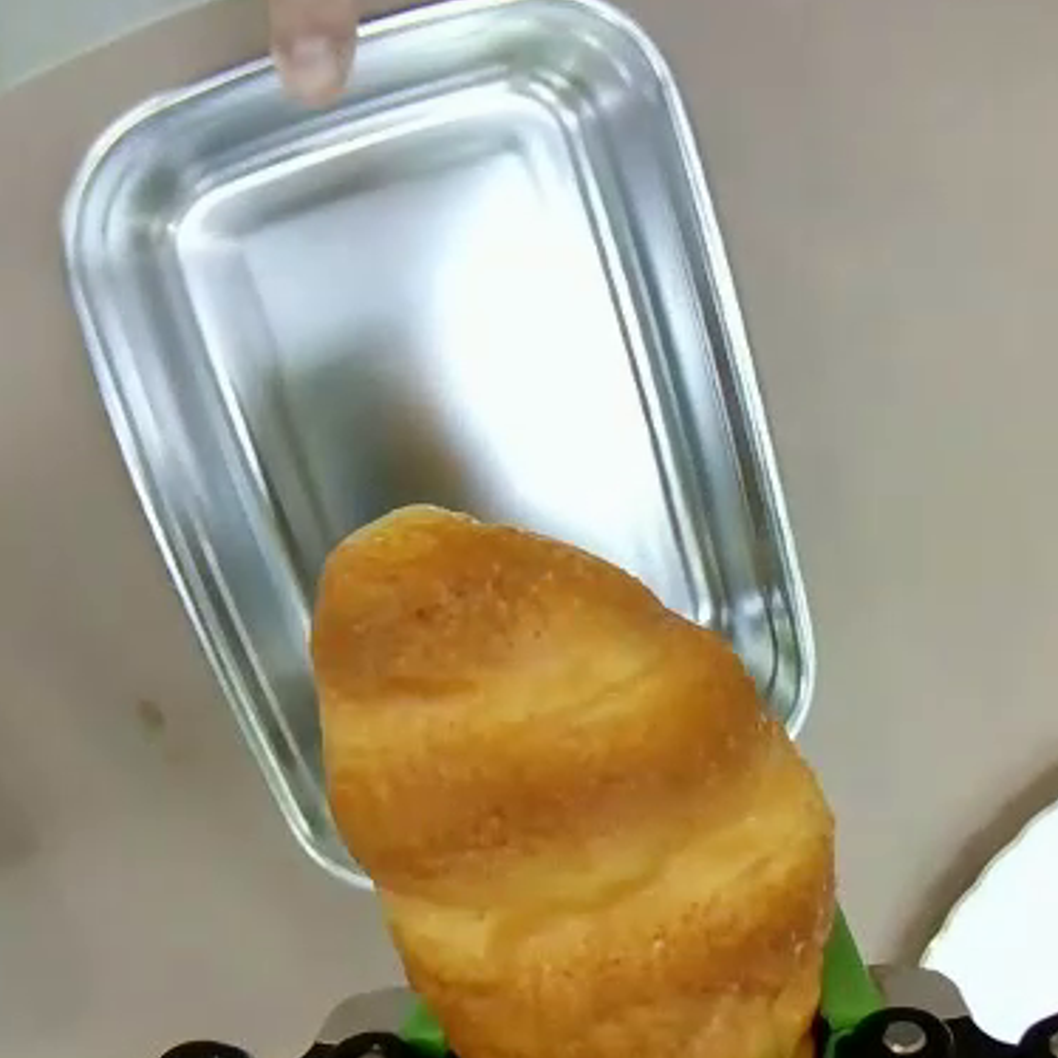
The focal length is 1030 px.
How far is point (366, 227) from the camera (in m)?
0.233
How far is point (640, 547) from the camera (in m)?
0.275
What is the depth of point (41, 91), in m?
0.207
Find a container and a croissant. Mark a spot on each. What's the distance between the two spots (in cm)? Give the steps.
Container: at (431, 321), depth ≈ 24.5 cm
Croissant: at (584, 889), depth ≈ 10.0 cm
Offset across the image ≈ 11.1 cm
Depth offset = 24.5 - 10.0 = 14.5 cm
Distance = √(offset across the image² + depth offset²) = √(11.1² + 14.5²) = 18.3 cm
